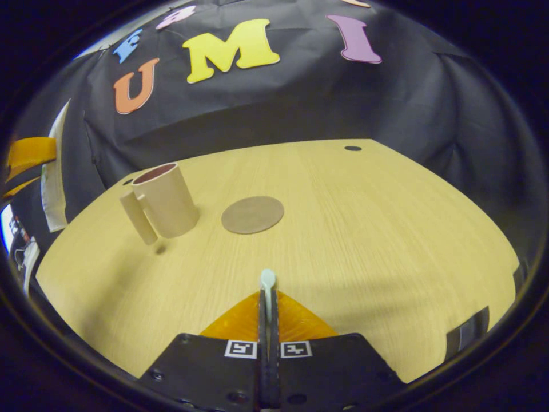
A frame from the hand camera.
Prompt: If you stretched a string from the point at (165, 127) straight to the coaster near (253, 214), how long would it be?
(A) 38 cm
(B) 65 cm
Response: B

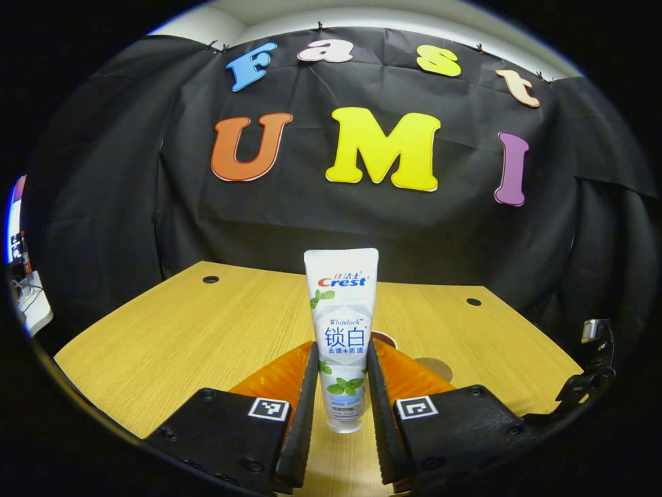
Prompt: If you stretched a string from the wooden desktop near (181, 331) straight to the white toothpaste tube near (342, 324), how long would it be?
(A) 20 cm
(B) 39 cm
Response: B

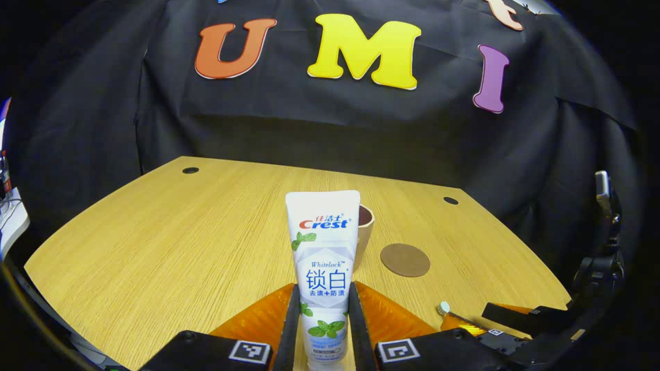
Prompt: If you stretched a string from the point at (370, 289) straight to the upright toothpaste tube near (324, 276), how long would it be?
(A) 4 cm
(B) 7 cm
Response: A

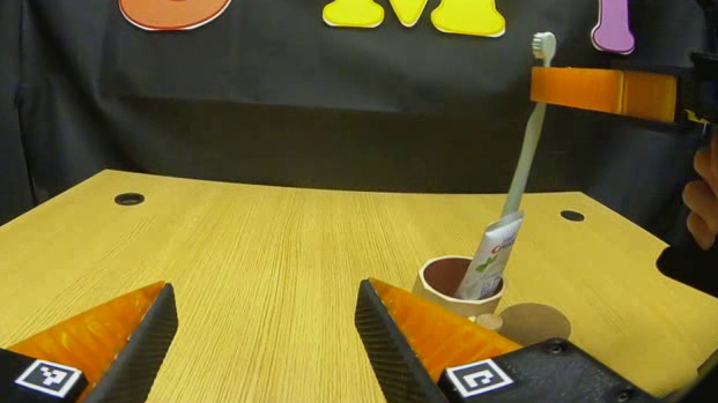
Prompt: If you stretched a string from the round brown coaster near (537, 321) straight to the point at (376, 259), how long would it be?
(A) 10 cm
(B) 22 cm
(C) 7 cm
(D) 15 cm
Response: B

